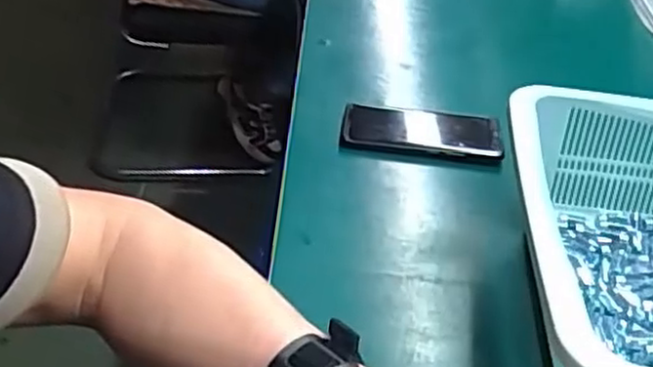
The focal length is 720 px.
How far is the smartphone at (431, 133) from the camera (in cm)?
75.2
